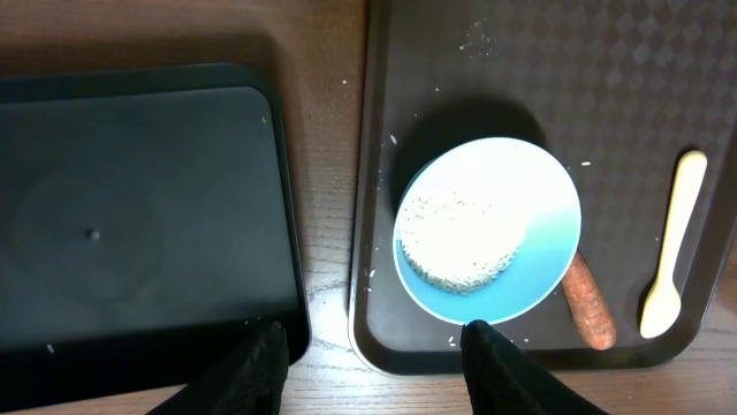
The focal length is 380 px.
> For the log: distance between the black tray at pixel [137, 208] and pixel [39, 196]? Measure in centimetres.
5.7 cm
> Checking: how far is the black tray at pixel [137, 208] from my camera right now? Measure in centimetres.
24.0 cm
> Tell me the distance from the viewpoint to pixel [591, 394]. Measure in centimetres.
33.6 cm
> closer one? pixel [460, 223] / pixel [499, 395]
pixel [499, 395]
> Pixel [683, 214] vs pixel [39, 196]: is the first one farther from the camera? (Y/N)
Y
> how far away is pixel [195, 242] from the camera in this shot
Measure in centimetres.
25.1 cm
